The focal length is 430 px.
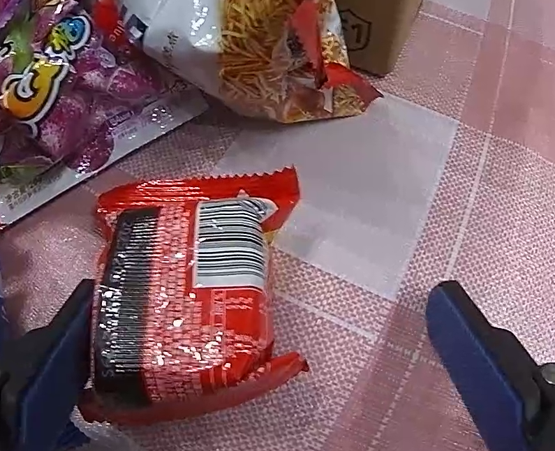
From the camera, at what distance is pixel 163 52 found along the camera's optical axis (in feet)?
0.41

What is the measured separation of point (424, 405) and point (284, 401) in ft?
0.14

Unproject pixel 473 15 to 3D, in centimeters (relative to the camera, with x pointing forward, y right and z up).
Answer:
(19.5, 10.8, 11.1)

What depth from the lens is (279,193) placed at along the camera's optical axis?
13.0 cm

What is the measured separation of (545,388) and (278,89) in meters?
0.11

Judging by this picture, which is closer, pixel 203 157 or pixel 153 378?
pixel 153 378

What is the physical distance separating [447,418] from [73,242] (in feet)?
0.47

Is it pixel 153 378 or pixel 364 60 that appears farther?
pixel 364 60

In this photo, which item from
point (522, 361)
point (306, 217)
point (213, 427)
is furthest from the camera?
point (306, 217)

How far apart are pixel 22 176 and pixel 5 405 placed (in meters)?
0.11

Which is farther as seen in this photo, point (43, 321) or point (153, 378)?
point (43, 321)

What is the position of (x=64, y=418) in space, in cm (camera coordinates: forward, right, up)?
(8.2, -4.7, -4.5)

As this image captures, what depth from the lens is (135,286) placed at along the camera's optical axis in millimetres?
103

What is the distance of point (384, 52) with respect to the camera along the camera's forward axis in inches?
6.30

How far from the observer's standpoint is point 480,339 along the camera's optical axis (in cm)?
8.7

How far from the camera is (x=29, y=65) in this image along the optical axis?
0.372 feet

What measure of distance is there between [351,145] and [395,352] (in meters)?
0.08

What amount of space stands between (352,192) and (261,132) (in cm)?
4.3

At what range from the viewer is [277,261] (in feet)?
0.47

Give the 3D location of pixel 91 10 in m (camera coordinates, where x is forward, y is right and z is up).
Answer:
(0.123, -0.064, 0.072)

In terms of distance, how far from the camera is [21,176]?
0.14 metres

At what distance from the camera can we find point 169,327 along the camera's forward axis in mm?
96

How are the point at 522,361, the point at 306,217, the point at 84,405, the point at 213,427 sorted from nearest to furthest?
the point at 522,361, the point at 84,405, the point at 213,427, the point at 306,217
